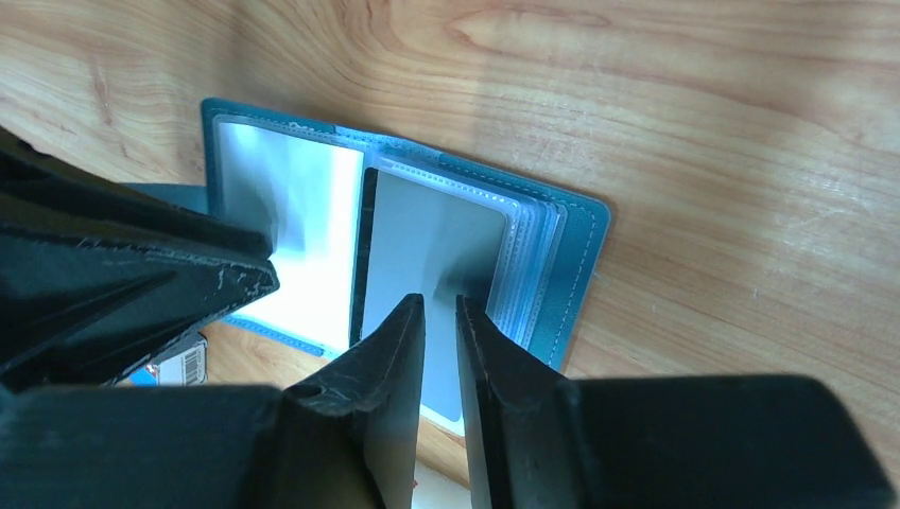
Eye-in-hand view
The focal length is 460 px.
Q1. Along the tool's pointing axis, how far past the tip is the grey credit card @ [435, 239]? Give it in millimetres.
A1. 19 millimetres

